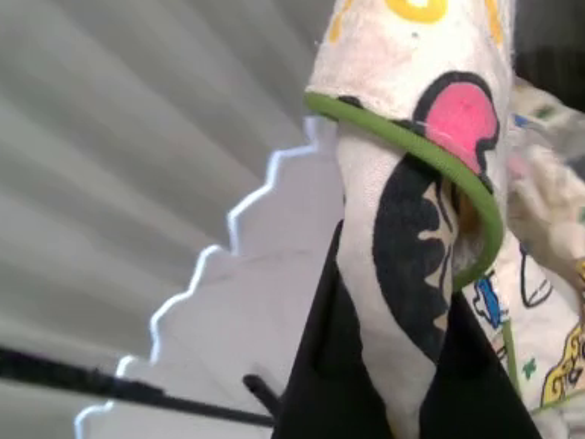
Q1. Looking at this photo, what's the depth of pixel [35, 341]? Give it in m. Tell me briefly.
A1. Looks like 1.32 m.

Q2. Tell me which of pixel [5, 321] and pixel [256, 271] sits nearer to the lens. Answer in a sentence.
A2. Pixel [5, 321] is nearer.

Q3. For pixel [125, 12] and pixel [122, 221], whose distance to the camera is larger? Answer in a sentence.
A3. Pixel [122, 221] is farther.

Q4. camera to pixel [312, 15] distance pls
Give it in m. Answer in a sentence.
A4. It's about 1.44 m away.

Q5. What's the straight distance from pixel [122, 221] over to pixel [266, 315]? Give it in m. Tell me briefly.
A5. 0.46 m or so.

Q6. Tell me the distance from the camera to pixel [266, 315]. Give it in m. Tell me briefly.
A6. Looks like 1.40 m.

Q7. How long would a straight line from pixel [312, 15] to pixel [35, 341] be? Give it in m. Tell me briefly.
A7. Straight line: 1.16 m.

